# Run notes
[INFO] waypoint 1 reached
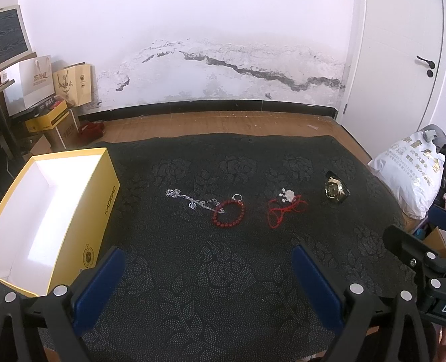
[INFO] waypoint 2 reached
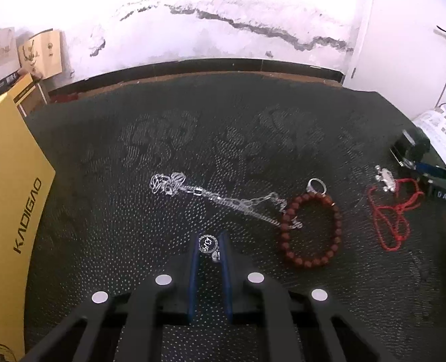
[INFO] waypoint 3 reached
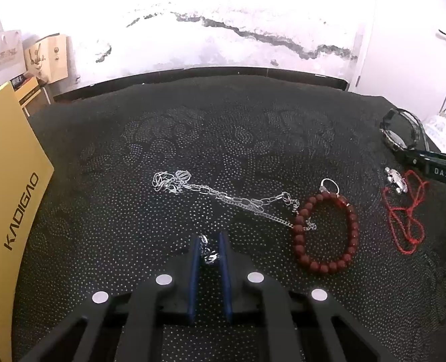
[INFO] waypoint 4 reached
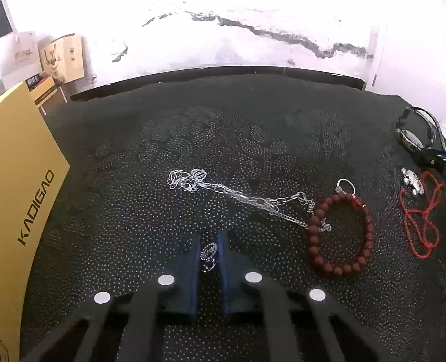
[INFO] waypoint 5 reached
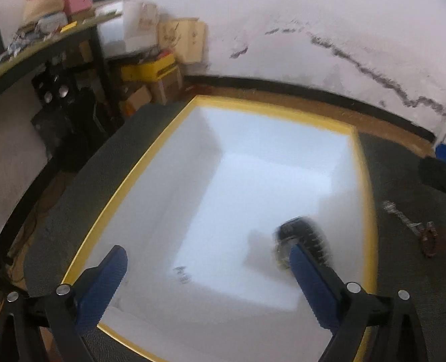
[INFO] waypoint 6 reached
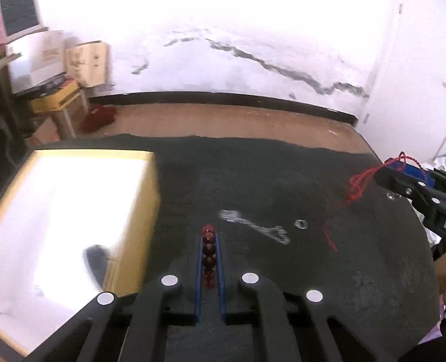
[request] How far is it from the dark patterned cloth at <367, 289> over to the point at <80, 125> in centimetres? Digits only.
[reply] 165.2
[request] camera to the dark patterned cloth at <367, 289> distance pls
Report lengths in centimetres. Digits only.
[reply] 26.8
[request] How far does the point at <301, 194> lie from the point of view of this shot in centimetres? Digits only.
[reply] 40.5
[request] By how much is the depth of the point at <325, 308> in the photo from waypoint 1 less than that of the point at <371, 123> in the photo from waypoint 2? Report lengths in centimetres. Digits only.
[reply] 21.2
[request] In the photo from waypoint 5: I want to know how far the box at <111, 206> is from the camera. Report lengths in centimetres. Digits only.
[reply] 17.2
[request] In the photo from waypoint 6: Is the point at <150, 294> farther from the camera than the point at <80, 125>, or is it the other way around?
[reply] point at <80, 125>
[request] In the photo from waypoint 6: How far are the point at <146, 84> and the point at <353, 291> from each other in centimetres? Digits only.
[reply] 168.6
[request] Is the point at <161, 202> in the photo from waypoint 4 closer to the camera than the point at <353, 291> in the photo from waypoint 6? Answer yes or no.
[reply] yes
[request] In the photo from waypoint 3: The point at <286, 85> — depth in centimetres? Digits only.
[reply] 30.9
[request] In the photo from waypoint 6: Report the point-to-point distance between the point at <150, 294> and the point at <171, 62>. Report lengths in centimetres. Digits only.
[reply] 157.2
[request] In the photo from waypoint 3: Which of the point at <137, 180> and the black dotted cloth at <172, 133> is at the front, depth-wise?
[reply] point at <137, 180>
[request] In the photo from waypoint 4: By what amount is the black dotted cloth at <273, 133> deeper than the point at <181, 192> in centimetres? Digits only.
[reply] 5.0
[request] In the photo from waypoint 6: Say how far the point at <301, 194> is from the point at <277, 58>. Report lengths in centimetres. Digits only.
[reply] 135.9
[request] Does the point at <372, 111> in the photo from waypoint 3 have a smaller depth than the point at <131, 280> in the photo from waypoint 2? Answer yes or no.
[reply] no
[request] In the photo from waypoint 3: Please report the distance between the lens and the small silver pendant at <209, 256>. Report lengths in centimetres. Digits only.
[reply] 12.1
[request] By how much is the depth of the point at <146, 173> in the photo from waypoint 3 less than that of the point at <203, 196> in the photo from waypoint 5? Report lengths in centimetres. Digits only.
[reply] 13.9
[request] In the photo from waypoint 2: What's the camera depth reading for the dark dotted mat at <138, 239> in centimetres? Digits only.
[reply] 13.8
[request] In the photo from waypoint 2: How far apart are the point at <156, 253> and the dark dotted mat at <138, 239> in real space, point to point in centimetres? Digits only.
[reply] 1.8
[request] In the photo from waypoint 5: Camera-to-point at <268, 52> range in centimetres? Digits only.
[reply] 125.9
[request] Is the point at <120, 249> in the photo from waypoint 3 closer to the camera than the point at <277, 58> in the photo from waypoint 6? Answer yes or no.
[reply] yes
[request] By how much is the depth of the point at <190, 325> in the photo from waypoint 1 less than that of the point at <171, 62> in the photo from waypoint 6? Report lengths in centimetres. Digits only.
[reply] 104.9
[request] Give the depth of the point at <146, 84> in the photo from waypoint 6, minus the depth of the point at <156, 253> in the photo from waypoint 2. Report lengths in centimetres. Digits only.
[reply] 125.9
